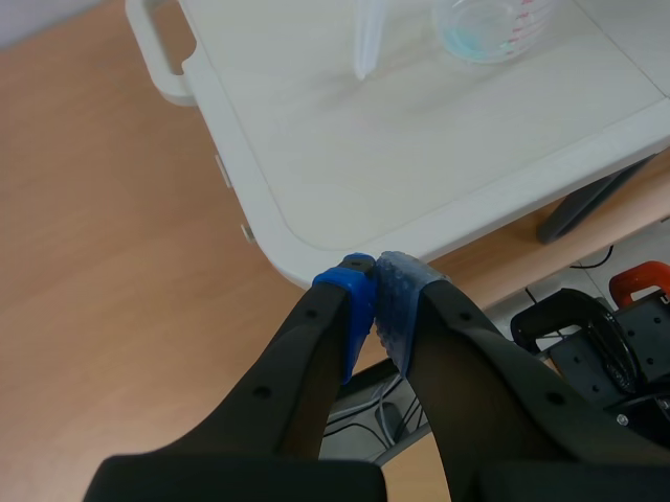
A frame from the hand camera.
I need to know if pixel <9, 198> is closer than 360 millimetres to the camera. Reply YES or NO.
NO
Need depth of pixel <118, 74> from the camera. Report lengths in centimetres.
Depth: 63.7 centimetres.
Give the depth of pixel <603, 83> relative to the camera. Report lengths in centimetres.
Its depth is about 26.8 centimetres.
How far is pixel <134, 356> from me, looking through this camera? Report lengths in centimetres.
Around 49.4 centimetres.
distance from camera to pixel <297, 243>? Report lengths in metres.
It's 0.258 metres away.
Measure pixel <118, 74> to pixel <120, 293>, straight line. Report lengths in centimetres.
It comes to 35.7 centimetres.
